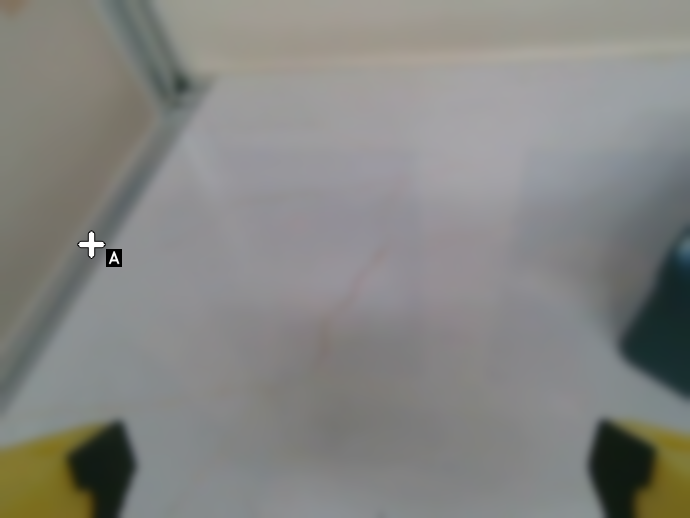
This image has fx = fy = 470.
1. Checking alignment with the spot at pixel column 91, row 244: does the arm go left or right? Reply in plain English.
Relative to my fingers, the spot at pixel column 91, row 244 is on my left.
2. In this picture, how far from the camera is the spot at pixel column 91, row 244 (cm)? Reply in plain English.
The depth of the spot at pixel column 91, row 244 is 36.0 cm.
